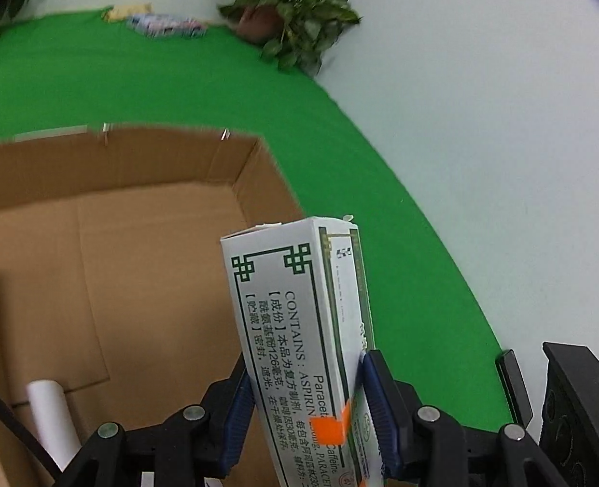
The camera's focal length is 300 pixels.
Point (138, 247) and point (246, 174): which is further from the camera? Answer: point (246, 174)
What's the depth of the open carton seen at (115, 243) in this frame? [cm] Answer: 21.6
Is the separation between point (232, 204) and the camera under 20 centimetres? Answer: no
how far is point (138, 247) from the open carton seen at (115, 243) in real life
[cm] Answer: 2.2
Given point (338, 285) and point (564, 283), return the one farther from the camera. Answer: point (564, 283)
